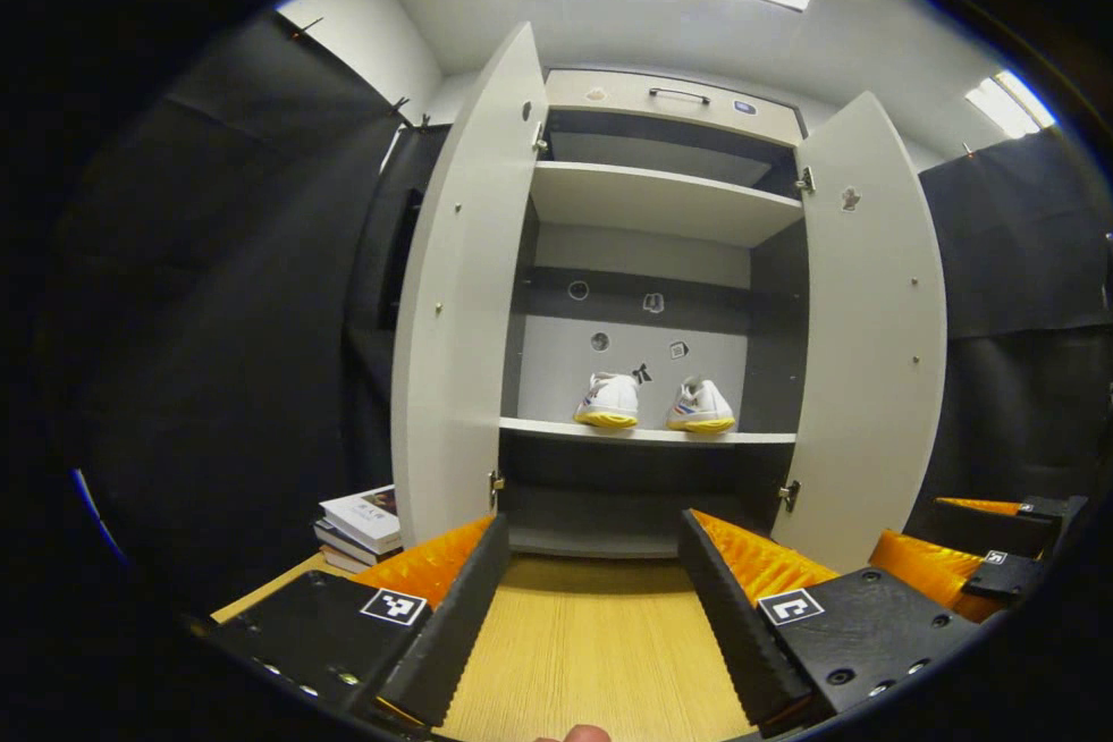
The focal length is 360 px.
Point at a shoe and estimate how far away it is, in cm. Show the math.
Location: (701, 414)
Edges: (675, 402), (729, 408)
Apparent size = sqrt((729 - 675)^2 + (408 - 402)^2) = 54 px
True size: about 7.9 cm
Distance from the camera = focal length * true size / apparent size = 360 * 7.9 / 54 = 52.7 cm
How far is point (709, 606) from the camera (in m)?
0.10
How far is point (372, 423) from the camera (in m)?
0.88
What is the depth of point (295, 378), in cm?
68.1
